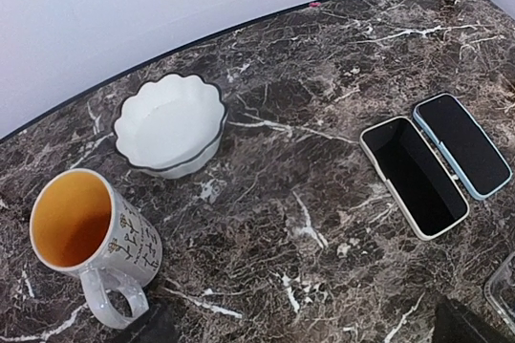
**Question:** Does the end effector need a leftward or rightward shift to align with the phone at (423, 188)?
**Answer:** Right, no doubt.

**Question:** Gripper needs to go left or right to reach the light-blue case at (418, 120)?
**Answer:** The answer is right.

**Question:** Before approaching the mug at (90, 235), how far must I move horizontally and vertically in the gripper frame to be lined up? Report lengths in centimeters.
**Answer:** To center the mug at (90, 235) on the tool axis, the gripper moves 20.7 centimeters left and 9.8 centimeters down.

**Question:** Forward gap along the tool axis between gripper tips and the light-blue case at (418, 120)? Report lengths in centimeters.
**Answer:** Approximately 32.9 centimeters.

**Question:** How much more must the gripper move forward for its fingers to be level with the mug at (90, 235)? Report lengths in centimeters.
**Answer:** 15.0 centimeters from the fingertips.

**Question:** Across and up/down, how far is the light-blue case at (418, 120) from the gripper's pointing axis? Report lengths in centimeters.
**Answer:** It's 15.4 centimeters right and 4.3 centimeters down in the gripper's frame.

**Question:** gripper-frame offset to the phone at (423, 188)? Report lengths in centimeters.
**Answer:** The TCP reaches the phone at (423, 188) after a tool-frame translation of 13.9 centimeters right, 9.5 centimeters down and 24.3 centimeters forward.

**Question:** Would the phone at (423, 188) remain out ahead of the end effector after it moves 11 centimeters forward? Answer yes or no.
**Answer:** yes

